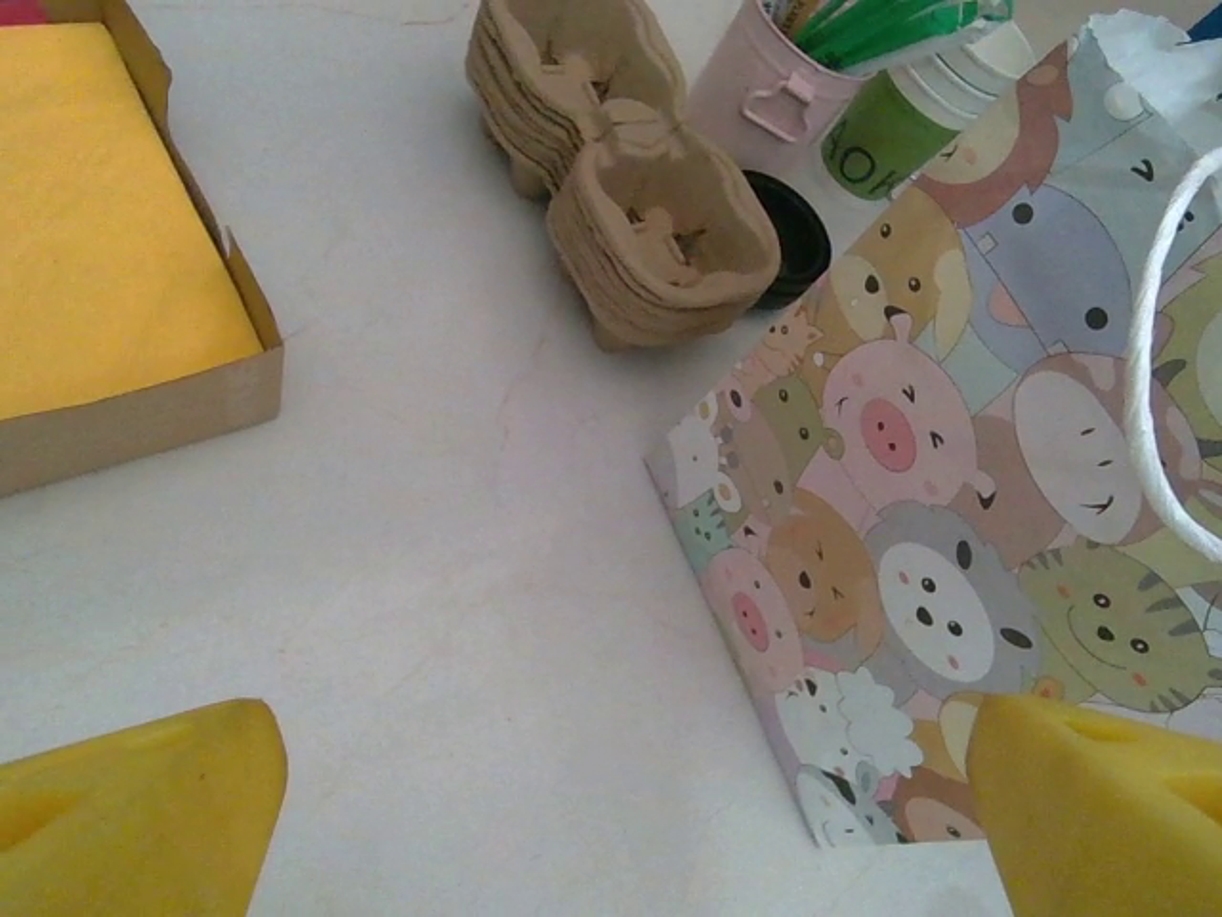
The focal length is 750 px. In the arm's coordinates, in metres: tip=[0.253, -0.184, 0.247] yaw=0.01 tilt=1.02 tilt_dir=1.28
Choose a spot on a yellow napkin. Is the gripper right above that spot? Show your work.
Yellow napkin: pixel (121, 300)
Going straight down, the gripper lands at: (359, 829)
Gap right in the image ≈ -0.126 m
Gap up in the image ≈ 0.190 m
Image right, in the arm's axes = (cos(yaw), sin(yaw)) = (cos(0.01), sin(0.01)) = (1.000, 0.010)
Image up, in the arm's axes = (-sin(yaw), cos(yaw)) = (-0.010, 1.000)
Move = gap right × image right + gap up × image up = -0.126 × (1.000, 0.010) + 0.190 × (-0.010, 1.000) = (-0.128, 0.189) m
New position = tip + move = (0.253, -0.184) + (-0.128, 0.189) = (0.125, 0.005) m
Distance to move = √((-0.128)² + 0.189²) = 0.228 m
Lined up (within 0.02 m)? 0.228 ≥ 0.02, so no
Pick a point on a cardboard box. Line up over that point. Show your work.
Cardboard box: pixel (62, 444)
Going straight down, the gripper lands at: (359, 829)
Gap right in the image ≈ -0.124 m
Gap up in the image ≈ 0.117 m
Image right, in the arm's axes = (cos(yaw), sin(yaw)) = (cos(0.01), sin(0.01)) = (1.000, 0.010)
Image up, in the arm's axes = (-sin(yaw), cos(yaw)) = (-0.010, 1.000)
Move = gap right × image right + gap up × image up = -0.124 × (1.000, 0.010) + 0.117 × (-0.010, 1.000) = (-0.125, 0.116) m
New position = tip + move = (0.253, -0.184) + (-0.125, 0.116) = (0.128, -0.068) m
Distance to move = √((-0.125)² + 0.116²) = 0.171 m
Lined up before moving (within 0.02 m)? 0.171 ≥ 0.02, so no
